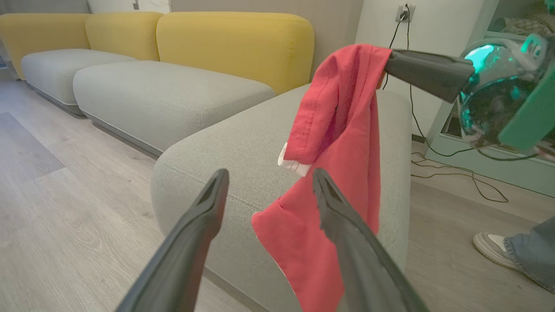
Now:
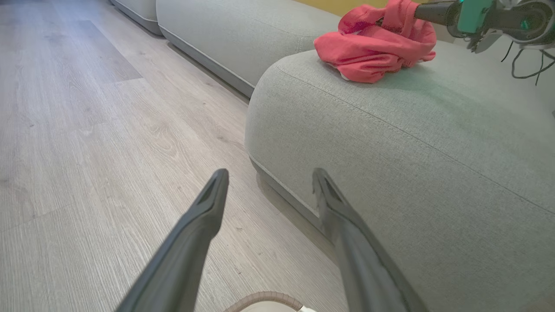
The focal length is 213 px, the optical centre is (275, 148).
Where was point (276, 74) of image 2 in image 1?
[162, 164]
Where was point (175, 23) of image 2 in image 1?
[94, 106]
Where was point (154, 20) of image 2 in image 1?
[74, 103]
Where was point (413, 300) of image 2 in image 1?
on the gripper
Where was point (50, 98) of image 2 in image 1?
out of view
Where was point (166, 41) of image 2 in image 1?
[91, 121]
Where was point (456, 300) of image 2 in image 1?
out of view
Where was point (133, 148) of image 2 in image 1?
[54, 249]
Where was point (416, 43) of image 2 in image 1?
moved
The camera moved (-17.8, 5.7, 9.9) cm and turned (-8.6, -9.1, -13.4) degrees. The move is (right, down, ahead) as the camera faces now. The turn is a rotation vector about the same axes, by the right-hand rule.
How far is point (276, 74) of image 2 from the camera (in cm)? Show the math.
In image 1: (162, 164)
Lens distortion: small
With the camera's turn undone = (162, 164) rotated by (8.6, 9.1, 13.4) degrees = (204, 111)
Disparity in x = 204 - 276 = -72 px
Pixels from centre = 204 - 275 = -71 px
Depth = (focal length * move right - pixels from centre * move ahead) / disparity = (213 * (-17.8) - (-71) * 9.9) / (-72) = (-3791.4 - (-702.9)) / (-72) = -3088.5 / (-72) = 42.9 cm
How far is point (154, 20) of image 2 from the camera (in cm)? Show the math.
In image 1: (74, 103)
Lens distortion: too large to triangulate
Depth by eye ≈ 133.6 cm
